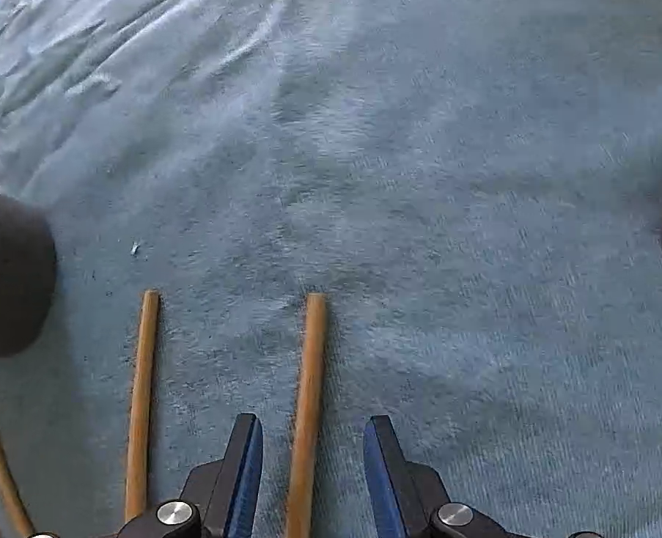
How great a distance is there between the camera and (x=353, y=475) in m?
0.12

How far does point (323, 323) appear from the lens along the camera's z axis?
0.439ft

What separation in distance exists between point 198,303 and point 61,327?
7.1 centimetres

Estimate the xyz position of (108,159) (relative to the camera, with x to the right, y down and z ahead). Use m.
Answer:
(-0.095, -0.049, 0.174)

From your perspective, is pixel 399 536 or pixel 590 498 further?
pixel 590 498

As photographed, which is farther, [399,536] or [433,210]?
[433,210]

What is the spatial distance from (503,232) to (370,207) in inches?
1.62

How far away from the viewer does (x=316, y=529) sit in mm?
121

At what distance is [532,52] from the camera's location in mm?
135

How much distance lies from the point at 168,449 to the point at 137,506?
0.087 feet

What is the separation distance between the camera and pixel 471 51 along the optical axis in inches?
5.55

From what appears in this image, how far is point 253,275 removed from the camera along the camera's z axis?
0.14 m

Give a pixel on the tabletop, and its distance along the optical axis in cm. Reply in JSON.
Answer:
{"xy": [465, 171], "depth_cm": 13.3}

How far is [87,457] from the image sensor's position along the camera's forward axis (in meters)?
0.15

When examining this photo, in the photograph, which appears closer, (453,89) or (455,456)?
(455,456)

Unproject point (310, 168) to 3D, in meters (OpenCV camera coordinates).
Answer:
(-0.007, -0.033, 0.147)

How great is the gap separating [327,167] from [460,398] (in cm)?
8.3

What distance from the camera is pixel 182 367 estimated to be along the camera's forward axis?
0.14 m
